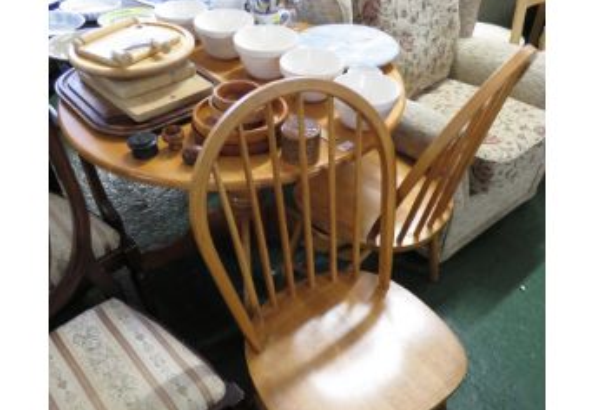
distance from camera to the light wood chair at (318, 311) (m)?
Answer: 1.278 metres.
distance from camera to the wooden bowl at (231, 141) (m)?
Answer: 1.216 metres.
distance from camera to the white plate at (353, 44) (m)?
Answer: 1.590 metres.
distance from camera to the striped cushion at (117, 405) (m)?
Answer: 1.083 metres.
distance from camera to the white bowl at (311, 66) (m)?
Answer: 1.372 metres.
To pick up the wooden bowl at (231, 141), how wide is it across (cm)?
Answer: 17.7 centimetres.
